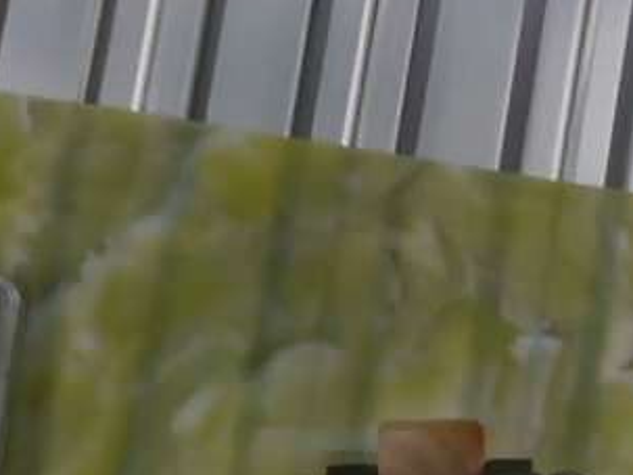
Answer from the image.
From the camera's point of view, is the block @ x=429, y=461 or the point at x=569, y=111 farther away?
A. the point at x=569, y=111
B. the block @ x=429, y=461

A

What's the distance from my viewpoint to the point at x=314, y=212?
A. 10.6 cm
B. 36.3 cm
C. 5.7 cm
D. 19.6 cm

B

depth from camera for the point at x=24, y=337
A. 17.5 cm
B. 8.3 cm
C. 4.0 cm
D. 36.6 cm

D

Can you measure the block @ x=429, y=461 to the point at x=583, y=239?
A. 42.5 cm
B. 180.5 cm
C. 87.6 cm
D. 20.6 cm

D

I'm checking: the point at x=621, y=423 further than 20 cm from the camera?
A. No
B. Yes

B

